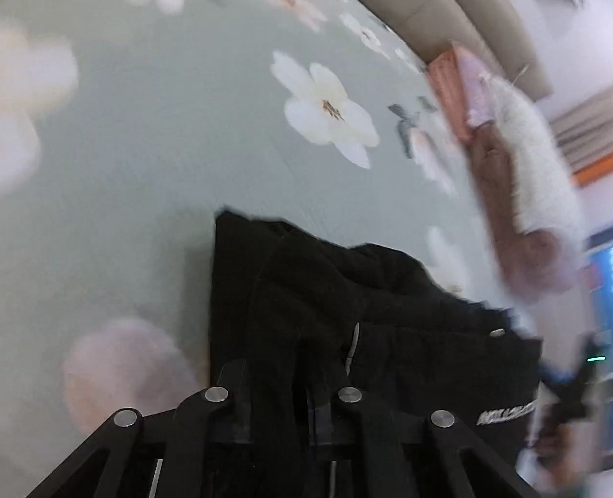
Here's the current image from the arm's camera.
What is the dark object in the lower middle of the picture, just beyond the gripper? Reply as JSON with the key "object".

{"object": "a piece of black fabric, probably clothing"}

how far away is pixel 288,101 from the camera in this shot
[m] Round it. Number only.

0.29

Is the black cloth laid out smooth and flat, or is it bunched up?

Bunched up and creased

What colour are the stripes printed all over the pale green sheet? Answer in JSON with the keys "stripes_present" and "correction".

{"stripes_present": false, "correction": "The pale green sheet is printed with flowers, not stripes."}

